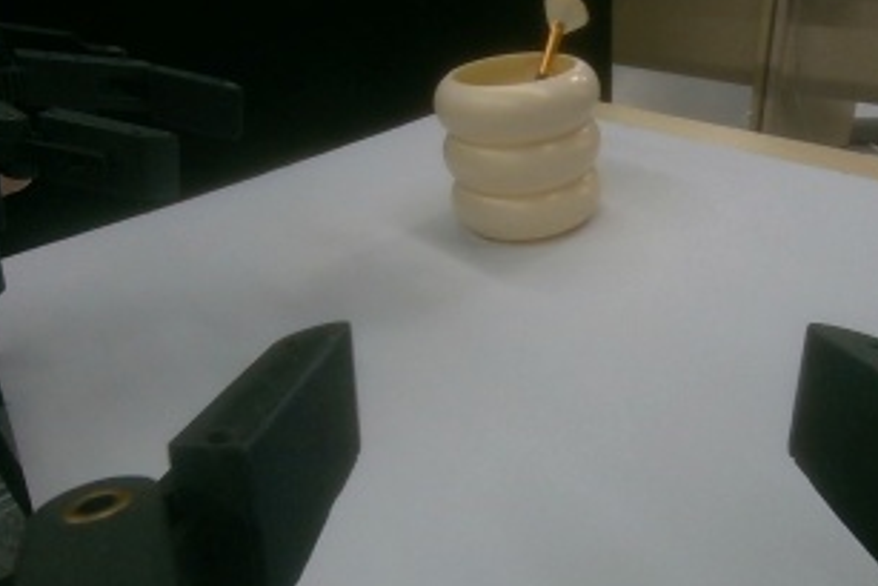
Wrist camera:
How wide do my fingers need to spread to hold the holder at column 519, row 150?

97 mm.

